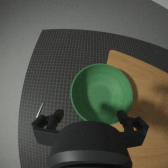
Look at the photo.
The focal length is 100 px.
1. Please estimate the fingertips' distance from the bowl at x=101, y=93.
Roughly 11.8cm.
2. Please estimate the fingertips' distance from the driver bit at x=40, y=110.
Roughly 15.4cm.
